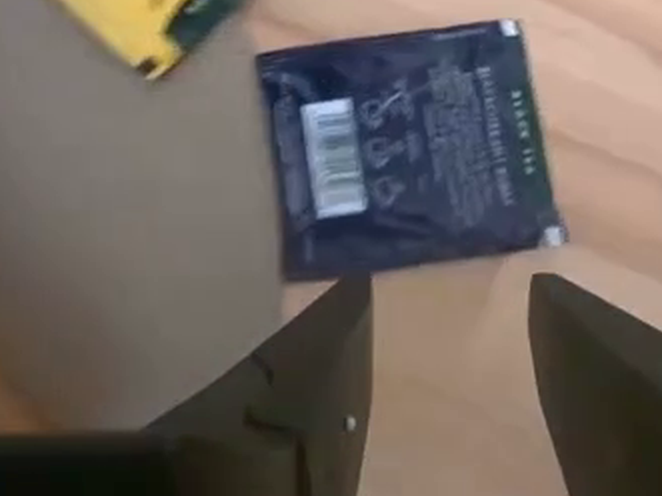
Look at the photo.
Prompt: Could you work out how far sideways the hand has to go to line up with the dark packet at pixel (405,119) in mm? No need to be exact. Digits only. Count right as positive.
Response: -9

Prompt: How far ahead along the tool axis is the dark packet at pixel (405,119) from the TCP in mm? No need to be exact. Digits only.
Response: 81

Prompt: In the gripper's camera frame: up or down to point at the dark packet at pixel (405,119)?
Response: up

